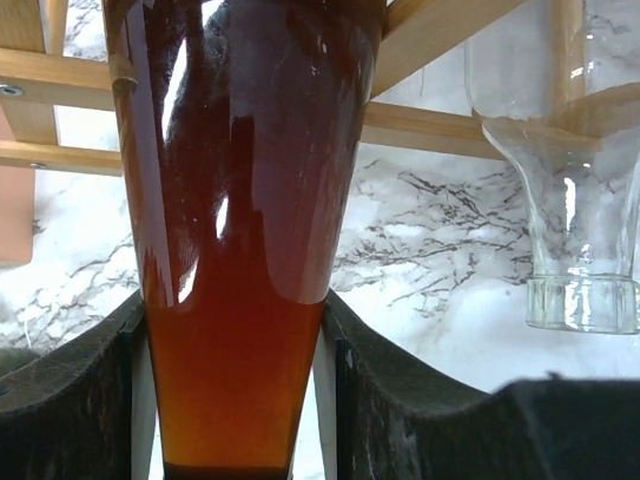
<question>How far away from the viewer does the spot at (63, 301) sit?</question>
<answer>From the viewpoint of this photo, the spot at (63, 301) is 13.0 inches away.</answer>
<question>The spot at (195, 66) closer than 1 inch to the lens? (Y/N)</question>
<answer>N</answer>
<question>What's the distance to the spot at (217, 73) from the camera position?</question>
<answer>The spot at (217, 73) is at a depth of 3.4 inches.</answer>
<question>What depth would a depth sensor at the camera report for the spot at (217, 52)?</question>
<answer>In camera coordinates, the spot at (217, 52) has a depth of 3.4 inches.</answer>
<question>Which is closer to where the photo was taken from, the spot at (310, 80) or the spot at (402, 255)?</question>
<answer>Between the spot at (310, 80) and the spot at (402, 255), the lens is nearest to the spot at (310, 80).</answer>
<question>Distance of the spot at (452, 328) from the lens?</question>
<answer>The distance from the camera to the spot at (452, 328) comes out to 9.4 inches.</answer>
